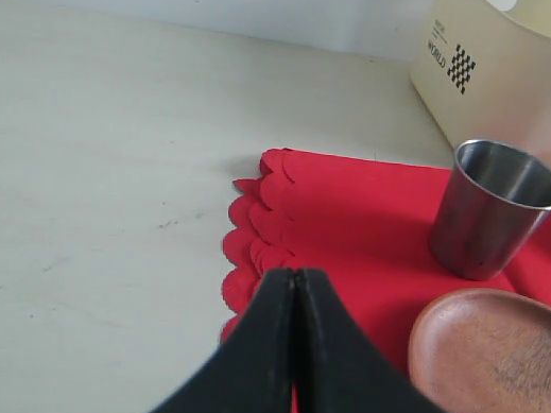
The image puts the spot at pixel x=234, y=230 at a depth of 36.5 cm.
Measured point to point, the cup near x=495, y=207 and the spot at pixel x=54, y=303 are 26.6 cm apart.
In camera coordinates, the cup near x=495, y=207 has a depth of 32.6 cm.
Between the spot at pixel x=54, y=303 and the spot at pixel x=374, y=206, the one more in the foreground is the spot at pixel x=54, y=303.
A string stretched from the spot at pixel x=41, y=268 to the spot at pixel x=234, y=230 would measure 11.9 cm.
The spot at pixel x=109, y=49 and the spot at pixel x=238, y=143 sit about 19.8 cm from each other.
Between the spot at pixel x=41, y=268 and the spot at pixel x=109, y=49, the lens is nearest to the spot at pixel x=41, y=268.
